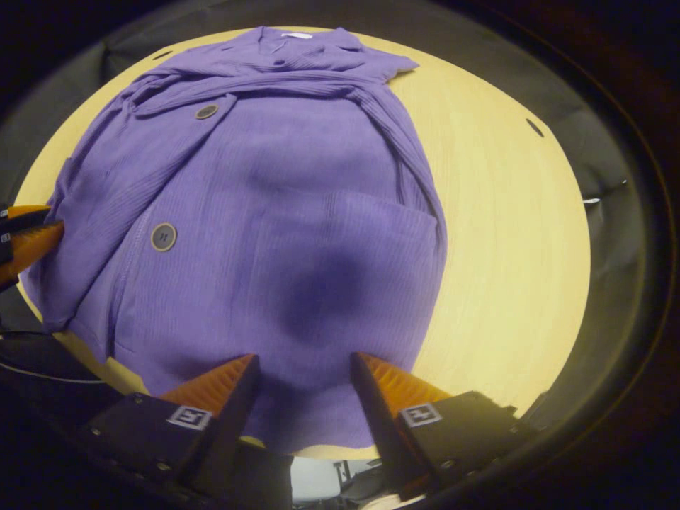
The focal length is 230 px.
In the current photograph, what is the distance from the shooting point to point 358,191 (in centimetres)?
13.8

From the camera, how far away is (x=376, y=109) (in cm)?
14.9

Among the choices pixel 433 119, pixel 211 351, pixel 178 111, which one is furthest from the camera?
pixel 433 119

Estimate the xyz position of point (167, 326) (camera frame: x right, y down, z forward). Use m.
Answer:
(-0.100, 0.049, 0.100)

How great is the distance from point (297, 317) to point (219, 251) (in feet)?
0.202

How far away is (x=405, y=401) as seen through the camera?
81mm

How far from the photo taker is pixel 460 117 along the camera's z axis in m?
0.202

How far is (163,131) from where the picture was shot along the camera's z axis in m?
0.122

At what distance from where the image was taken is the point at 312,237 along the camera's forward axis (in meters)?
0.125

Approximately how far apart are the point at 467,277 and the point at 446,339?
0.053 metres

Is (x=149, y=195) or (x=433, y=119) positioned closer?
(x=149, y=195)

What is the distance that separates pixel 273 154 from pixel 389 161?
3.21 inches

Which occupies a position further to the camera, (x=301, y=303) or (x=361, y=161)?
(x=361, y=161)

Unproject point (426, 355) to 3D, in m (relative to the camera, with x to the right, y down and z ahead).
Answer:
(0.062, 0.076, 0.135)

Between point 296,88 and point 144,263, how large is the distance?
191 millimetres

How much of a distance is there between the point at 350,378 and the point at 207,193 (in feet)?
0.519

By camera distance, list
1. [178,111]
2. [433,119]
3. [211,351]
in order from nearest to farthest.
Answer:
[211,351]
[178,111]
[433,119]

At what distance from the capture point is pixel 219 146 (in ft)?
0.423

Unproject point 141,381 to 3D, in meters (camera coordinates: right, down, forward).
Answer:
(-0.136, 0.104, 0.090)

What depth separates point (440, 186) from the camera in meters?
0.165

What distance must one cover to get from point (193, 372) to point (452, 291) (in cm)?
18.2

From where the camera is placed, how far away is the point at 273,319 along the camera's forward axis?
116 mm
